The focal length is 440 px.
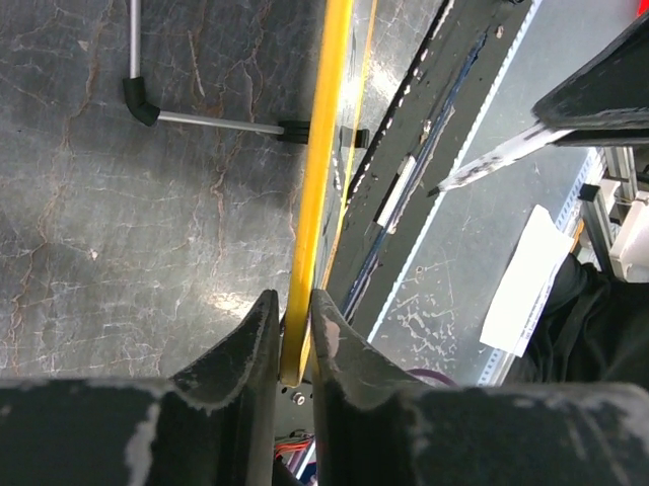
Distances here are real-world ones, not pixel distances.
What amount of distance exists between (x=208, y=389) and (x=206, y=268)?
0.223m

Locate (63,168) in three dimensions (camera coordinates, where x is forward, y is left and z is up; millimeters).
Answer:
(209, 130, 37)

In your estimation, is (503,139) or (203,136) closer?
(203,136)

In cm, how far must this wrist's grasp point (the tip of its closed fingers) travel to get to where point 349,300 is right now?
25.6

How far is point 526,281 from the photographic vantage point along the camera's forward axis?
26.97 inches

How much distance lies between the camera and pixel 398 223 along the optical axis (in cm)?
41.7

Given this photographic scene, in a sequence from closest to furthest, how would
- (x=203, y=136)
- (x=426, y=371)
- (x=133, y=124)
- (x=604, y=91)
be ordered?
1. (x=604, y=91)
2. (x=133, y=124)
3. (x=203, y=136)
4. (x=426, y=371)

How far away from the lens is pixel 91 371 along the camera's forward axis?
0.824 feet

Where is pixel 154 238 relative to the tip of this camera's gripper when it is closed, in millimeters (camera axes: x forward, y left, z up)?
(106, 90, 22)

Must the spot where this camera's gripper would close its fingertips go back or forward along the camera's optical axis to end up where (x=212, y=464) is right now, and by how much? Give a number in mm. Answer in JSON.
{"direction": "back", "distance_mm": 98}

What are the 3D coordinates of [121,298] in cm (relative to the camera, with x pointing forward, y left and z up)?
(25.0, 12.0, -3.2)

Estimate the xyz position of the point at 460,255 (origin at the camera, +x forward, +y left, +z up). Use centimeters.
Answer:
(52.8, -16.0, -1.5)

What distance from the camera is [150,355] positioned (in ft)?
0.907

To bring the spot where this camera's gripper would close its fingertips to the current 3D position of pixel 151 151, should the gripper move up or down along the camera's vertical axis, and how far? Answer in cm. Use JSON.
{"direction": "up", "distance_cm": 7.0}

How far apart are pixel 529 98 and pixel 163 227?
466mm

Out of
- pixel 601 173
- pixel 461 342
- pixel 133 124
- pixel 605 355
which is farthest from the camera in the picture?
pixel 605 355

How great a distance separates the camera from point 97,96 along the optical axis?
210 millimetres

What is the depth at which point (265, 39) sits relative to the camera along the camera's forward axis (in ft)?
0.871

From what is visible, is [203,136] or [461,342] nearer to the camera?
[203,136]

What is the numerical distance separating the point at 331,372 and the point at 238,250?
22.9cm

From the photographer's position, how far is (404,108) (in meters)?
0.379

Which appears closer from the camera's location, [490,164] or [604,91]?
[604,91]

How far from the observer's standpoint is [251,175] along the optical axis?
0.290 meters

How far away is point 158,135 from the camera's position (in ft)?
0.779

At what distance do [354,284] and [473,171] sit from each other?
8.63 inches

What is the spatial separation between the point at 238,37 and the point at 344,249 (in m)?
0.190

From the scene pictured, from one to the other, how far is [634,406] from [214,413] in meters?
0.034
